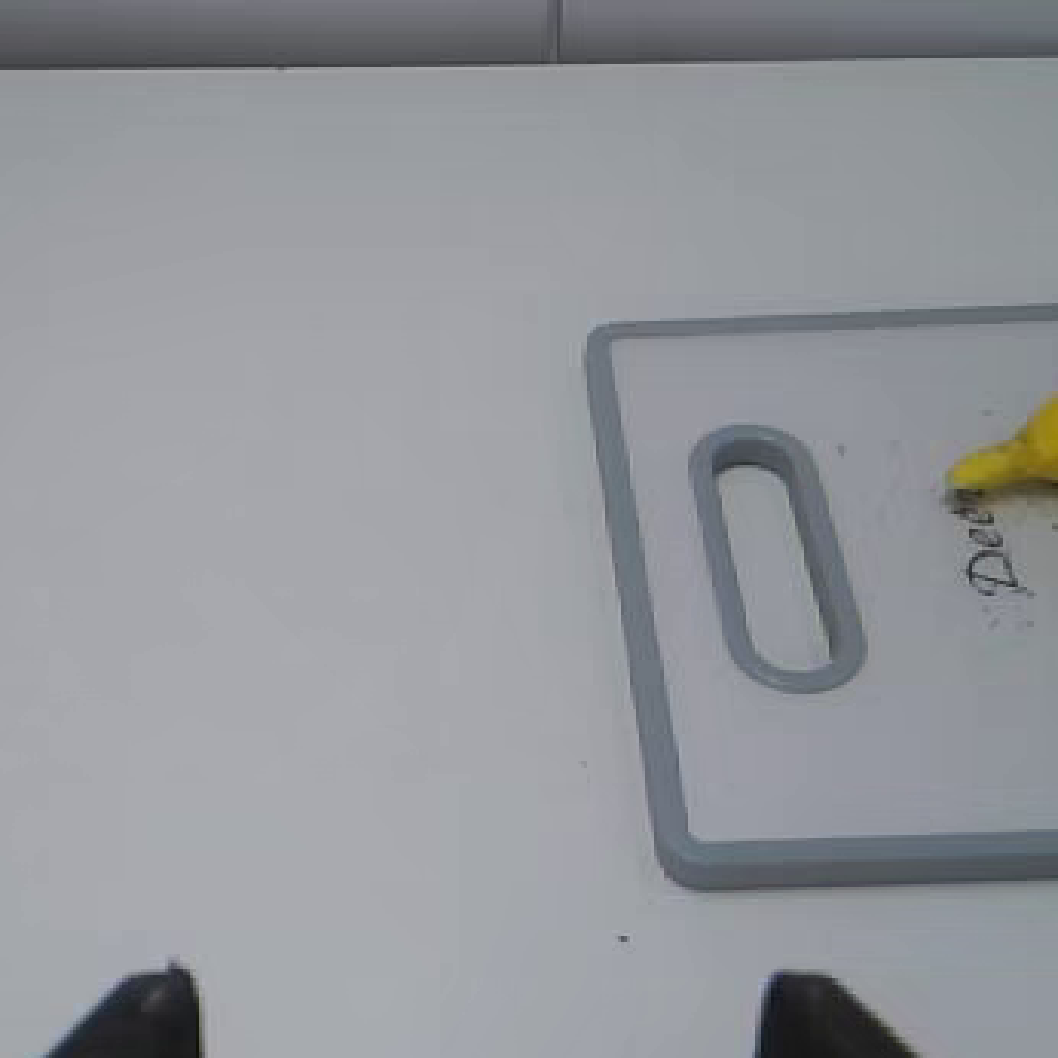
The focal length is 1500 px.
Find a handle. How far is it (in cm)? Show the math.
Pixel: (769, 451)
Edge pixels: (712, 575), (836, 544)
Size in the image = sqrt((836 - 712)^2 + (575 - 544)^2) = 128 px
Real size: about 4.0 cm
Distance = focal length * real size / size in the image = 1500 * 4.0 / 128 = 46.9 cm
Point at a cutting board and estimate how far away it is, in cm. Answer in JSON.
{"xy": [900, 686], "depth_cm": 42.4}
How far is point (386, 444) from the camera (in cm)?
49.9
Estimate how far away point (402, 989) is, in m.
0.372
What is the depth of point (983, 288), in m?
0.545
